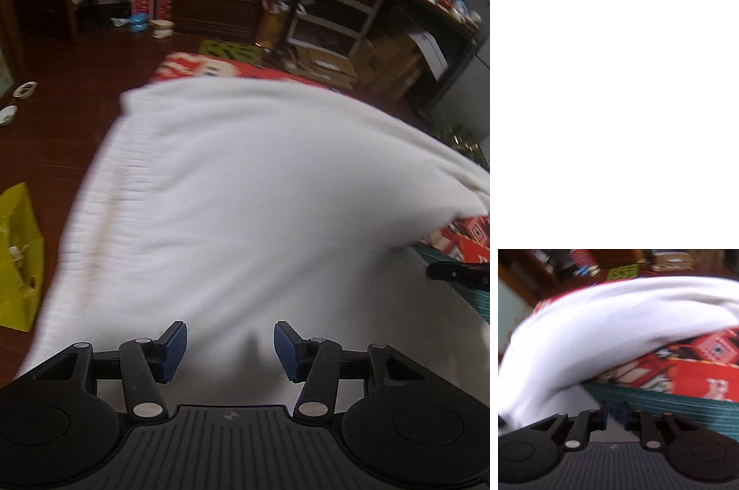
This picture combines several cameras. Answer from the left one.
1. Does the gap between the lens and the yellow bag at (x=1, y=259) exceed 29 in?
no
2. How far does the dark red floor at (x=43, y=150) sit from the yellow bag at (x=1, y=259) in inches?
22.3 in
3. What is the distance between point (x=26, y=106) and point (x=265, y=47), measured point to point in inches?
51.9 in
4. Let me know the depth of the dark red floor at (x=43, y=150). In inches, please.
32.0 in
5. How much more distant than point (x=193, y=105) is point (x=265, y=47) in inches?
41.5 in
6. does point (x=6, y=290) exceed 9 in in distance from the camera
yes
